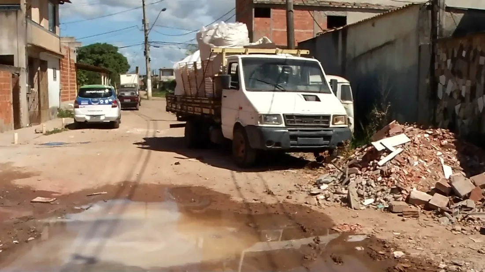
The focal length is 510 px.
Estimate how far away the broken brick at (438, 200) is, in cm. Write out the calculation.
Edges: (428, 201), (449, 201)
Real size ≈ 28.6 cm
Apparent size = 449 − 428 = 21 px
Depth = focal length × real size ÷ apparent size = 510 × 28.6 ÷ 21 = 694.6 cm
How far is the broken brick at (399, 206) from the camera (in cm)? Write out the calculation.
Edges: (388, 205), (408, 206)
Real size ≈ 28.1 cm
Apparent size = √((408 − 388)² + (206 − 205)²) = 20 px
Depth = focal length × real size ÷ apparent size = 510 × 28.1 ÷ 20 = 716.5 cm
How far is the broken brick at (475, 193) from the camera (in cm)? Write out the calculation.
Edges: (469, 199), (480, 188)
Real size ≈ 22.1 cm
Apparent size = √((480 − 469)² + (199 − 188)²) = 16 px
Depth = focal length × real size ÷ apparent size = 510 × 22.1 ÷ 16 = 704.4 cm
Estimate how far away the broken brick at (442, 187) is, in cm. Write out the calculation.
Edges: (436, 181), (451, 190)
Real size ≈ 25.8 cm
Apparent size = √((451 − 436)² + (190 − 181)²) = 17 px
Depth = focal length × real size ÷ apparent size = 510 × 25.8 ÷ 17 = 774.0 cm
